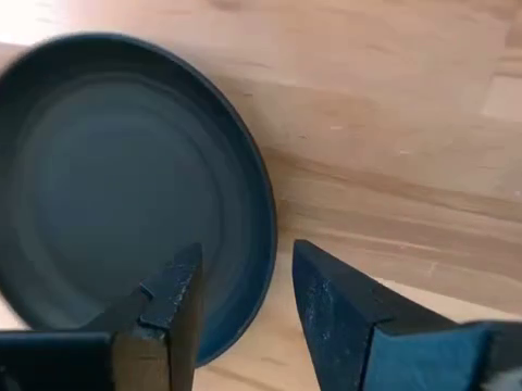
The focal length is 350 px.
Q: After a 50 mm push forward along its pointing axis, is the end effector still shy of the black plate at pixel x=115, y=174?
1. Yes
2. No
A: 1
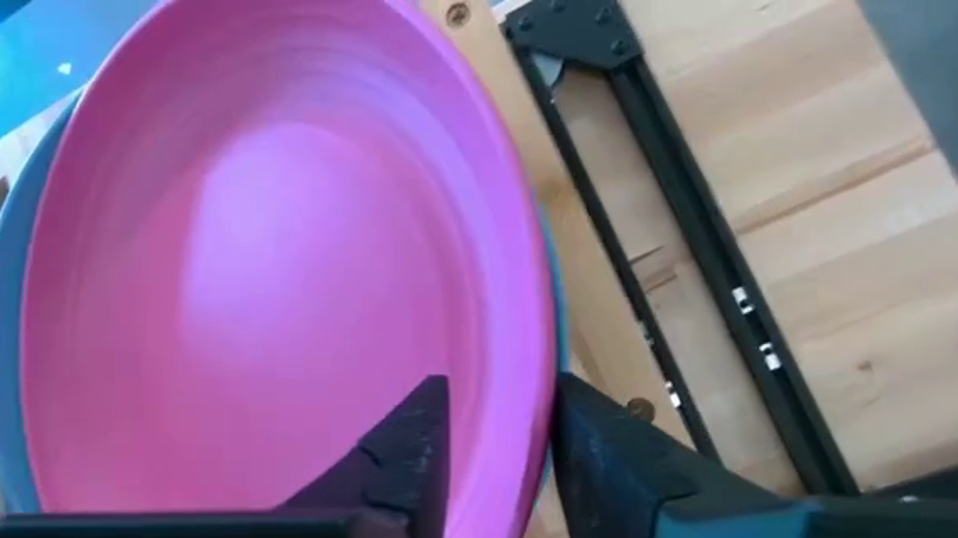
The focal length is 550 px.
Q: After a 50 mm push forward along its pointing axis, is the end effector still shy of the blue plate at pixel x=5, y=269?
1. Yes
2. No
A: 1
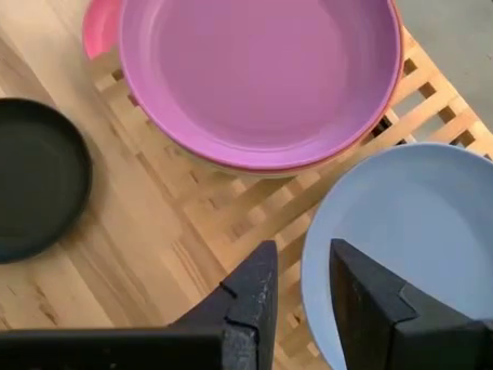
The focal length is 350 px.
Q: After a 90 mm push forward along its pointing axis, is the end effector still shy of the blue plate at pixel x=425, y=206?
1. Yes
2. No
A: 1
